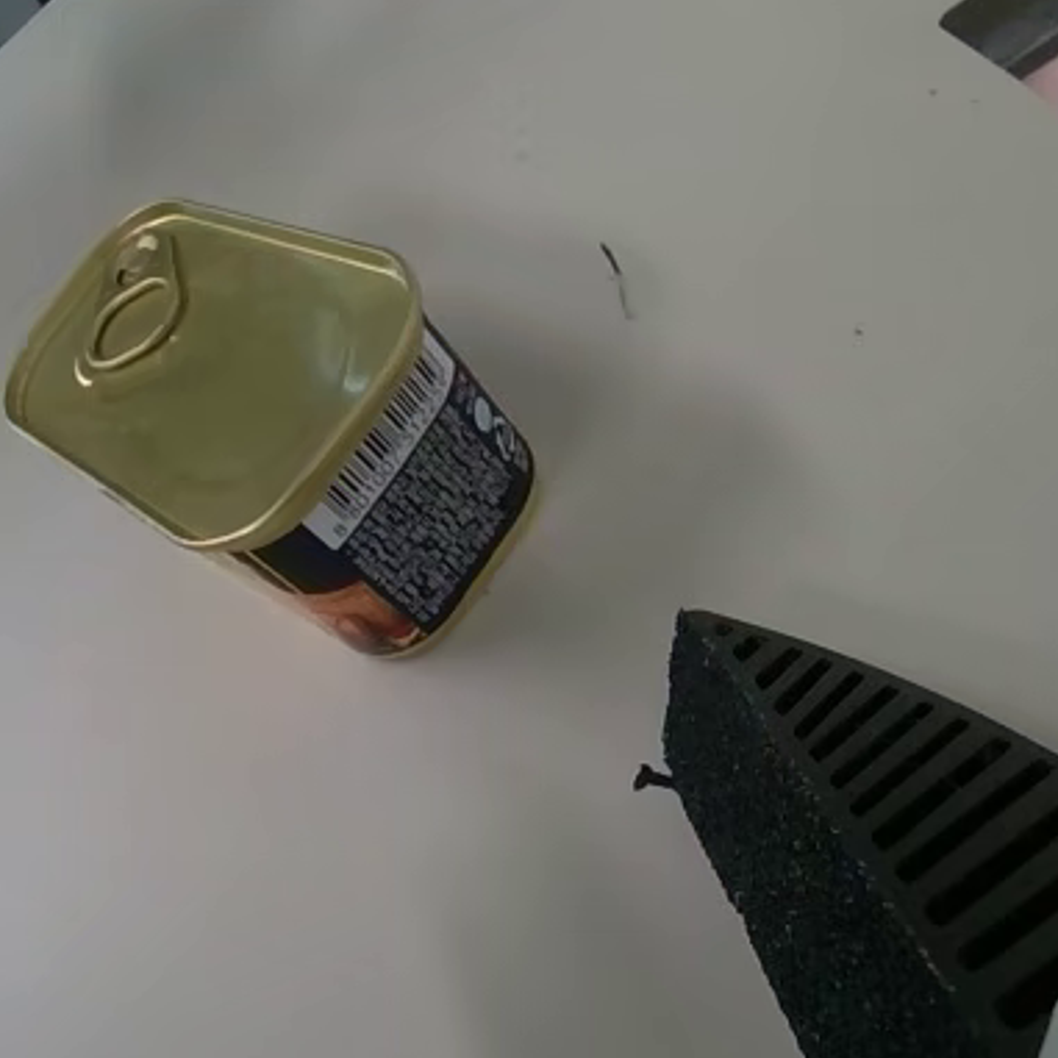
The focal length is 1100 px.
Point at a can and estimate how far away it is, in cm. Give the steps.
Location: (245, 373)
Edges: (194, 548), (396, 256)
Span in pixels = sqrt((396 - 194)**2 + (548 - 256)**2) = 355 px
True span ~ 5.6 cm
Depth = focal length * true span / span in pixels = 1100 * 5.6 / 355 = 17.4 cm
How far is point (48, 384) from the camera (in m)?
0.22
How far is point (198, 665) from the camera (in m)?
0.23
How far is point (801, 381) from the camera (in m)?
0.18
